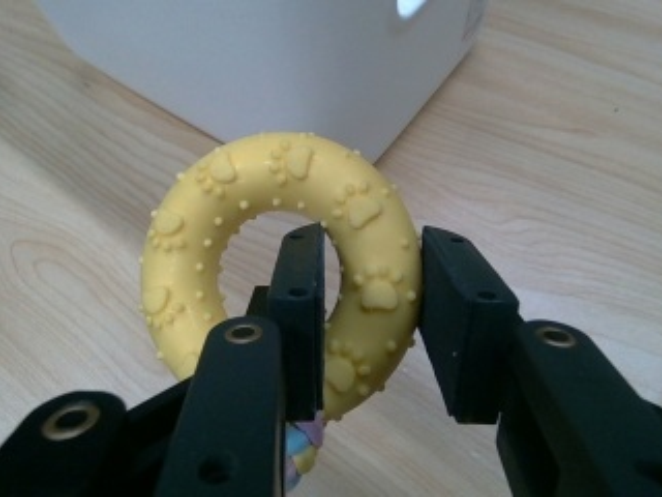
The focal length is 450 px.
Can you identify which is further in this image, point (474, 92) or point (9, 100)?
point (9, 100)

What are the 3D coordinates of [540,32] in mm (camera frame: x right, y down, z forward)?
(135, -139, 286)

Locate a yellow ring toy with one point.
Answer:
(367, 249)

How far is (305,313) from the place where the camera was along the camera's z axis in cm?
7.5

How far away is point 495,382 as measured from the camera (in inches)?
3.04

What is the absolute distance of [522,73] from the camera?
0.27m

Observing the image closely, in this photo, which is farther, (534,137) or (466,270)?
(534,137)

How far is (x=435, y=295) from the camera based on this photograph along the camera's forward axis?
0.09 m

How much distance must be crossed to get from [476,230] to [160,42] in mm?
175

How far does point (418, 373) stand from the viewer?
0.20m

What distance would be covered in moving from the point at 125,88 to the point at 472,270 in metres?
0.30

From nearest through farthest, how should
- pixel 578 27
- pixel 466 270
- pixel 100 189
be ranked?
pixel 466 270
pixel 100 189
pixel 578 27

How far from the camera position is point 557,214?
0.738ft

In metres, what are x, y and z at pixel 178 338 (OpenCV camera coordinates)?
(-0.033, 0.019, 0.097)

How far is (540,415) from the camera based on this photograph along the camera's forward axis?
6.1cm

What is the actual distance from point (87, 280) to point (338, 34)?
0.586ft

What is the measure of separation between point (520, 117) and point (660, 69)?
0.09 m

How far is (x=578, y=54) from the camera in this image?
273 millimetres
